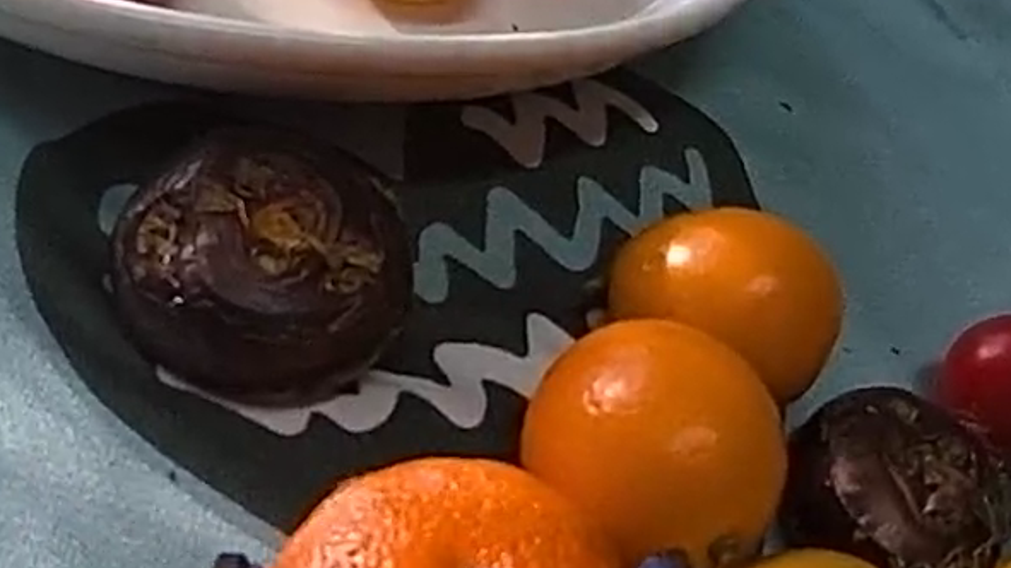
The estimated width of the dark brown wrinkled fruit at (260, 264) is 0.044 metres.
